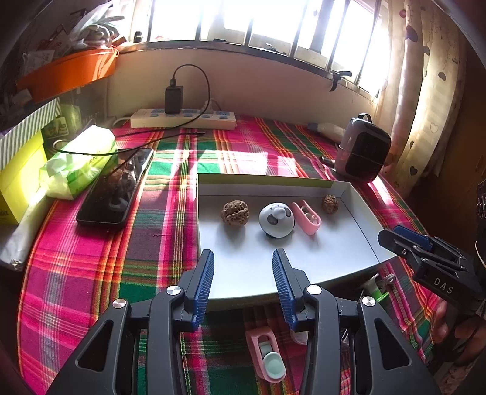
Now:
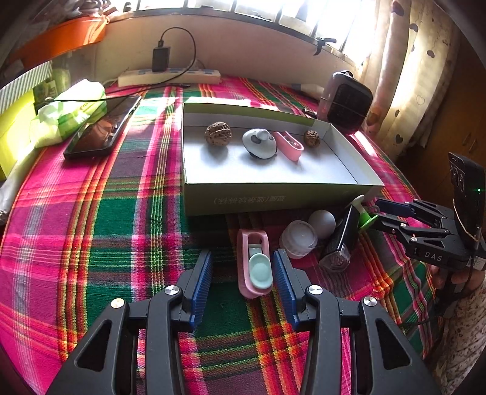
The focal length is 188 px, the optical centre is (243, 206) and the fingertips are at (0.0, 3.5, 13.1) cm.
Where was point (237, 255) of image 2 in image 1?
[250, 350]
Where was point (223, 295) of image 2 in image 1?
[236, 378]
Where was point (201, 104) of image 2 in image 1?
[216, 175]
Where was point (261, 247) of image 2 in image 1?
[273, 346]
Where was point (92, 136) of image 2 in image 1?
[104, 204]
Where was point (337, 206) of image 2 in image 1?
[349, 284]
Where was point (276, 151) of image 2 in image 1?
[293, 226]
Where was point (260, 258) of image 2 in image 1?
[273, 356]
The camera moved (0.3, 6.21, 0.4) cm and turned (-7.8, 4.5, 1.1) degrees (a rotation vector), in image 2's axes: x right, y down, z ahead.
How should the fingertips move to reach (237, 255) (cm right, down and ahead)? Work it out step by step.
Match in image 1: (250, 350)
Lens distortion: too large to triangulate
Estimated depth ≈ 13.4 cm
Right of the camera = (x − centre x) × depth / focal length = (237 − 243) × 13.4 / 188 = -0.4 cm
Down from the camera = (y − centre y) × depth / focal length = (255 − 206) × 13.4 / 188 = 3.5 cm
Offset = (right, down, depth) − fingertips = (-0.4, 3.5, 13.4) − (0.0, 3.5, 13.1) = (-0.4, 0.0, 0.3) cm
Between the fingers? yes
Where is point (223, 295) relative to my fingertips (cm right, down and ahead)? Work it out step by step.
Match in image 1: (236, 378)
Lens distortion: too large to triangulate
Estimated depth ≈ 11.5 cm
Right of the camera ≈ -1.3 cm
Down from the camera ≈ 6.0 cm
Offset = (right, down, depth) − fingertips = (-1.3, 6.0, 11.5) − (0.0, 3.5, 13.1) = (-1.3, 2.5, -1.6) cm
Between the fingers? no
